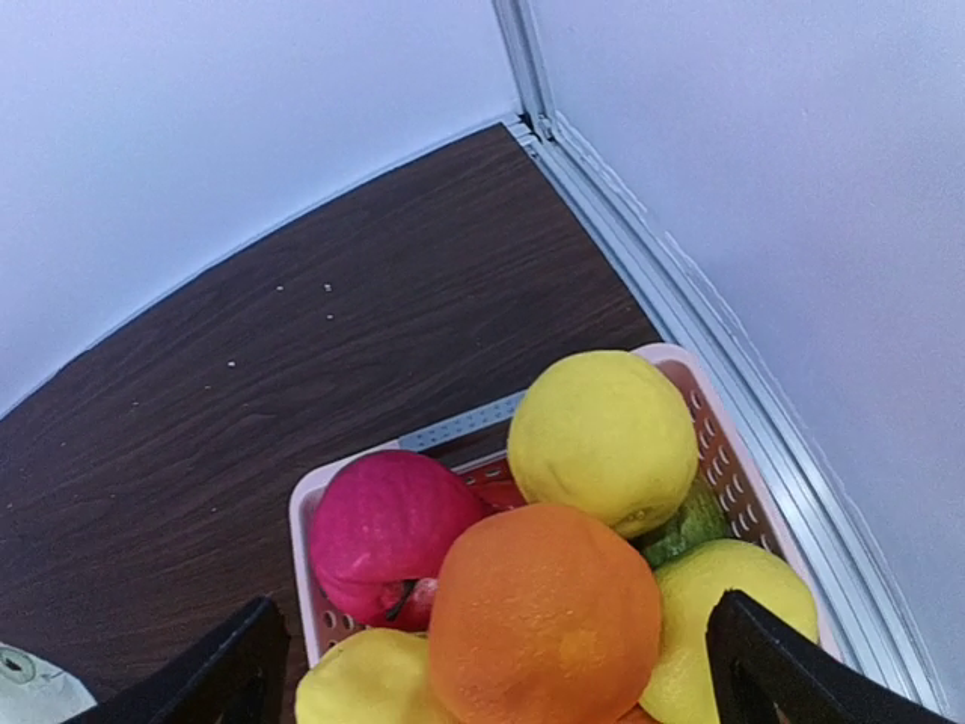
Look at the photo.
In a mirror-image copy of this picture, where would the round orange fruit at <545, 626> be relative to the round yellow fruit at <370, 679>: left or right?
left
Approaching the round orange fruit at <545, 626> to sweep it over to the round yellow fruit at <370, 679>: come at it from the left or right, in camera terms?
right
